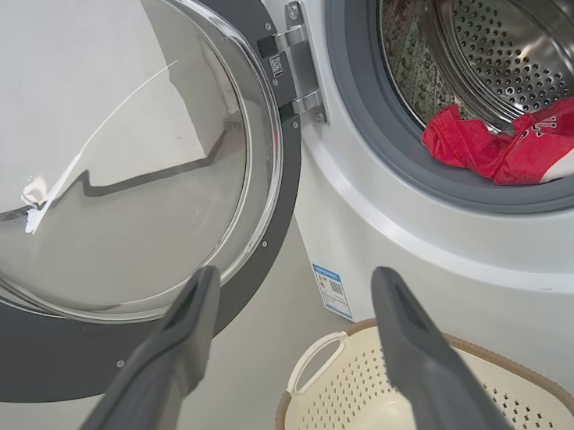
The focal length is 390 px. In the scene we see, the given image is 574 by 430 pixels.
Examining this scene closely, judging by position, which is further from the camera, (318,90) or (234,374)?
(234,374)

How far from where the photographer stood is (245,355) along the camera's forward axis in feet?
2.12

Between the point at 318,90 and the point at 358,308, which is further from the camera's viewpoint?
the point at 358,308

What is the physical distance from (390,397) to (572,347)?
238 millimetres

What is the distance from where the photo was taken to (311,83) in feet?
1.35

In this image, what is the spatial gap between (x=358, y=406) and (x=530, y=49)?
1.746ft

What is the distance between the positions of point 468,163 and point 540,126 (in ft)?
0.24

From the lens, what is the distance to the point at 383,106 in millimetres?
408

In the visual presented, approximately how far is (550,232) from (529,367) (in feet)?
0.52

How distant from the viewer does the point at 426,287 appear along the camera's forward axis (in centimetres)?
44.5

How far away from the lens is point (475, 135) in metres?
0.38

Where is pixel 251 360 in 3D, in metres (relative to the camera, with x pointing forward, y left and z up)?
(0.633, 0.057, -0.244)

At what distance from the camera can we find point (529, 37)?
19.92 inches

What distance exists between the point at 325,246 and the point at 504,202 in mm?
275

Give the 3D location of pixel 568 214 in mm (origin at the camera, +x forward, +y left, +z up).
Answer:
(311, -232, 0)

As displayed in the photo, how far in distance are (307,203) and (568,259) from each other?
31.6 cm

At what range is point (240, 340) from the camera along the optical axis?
67.7 cm

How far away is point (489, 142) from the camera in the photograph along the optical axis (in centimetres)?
37.7

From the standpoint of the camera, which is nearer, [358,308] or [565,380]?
[565,380]

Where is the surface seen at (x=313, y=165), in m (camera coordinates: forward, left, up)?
(0.475, -0.034, 0.061)

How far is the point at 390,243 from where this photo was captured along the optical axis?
1.504 ft
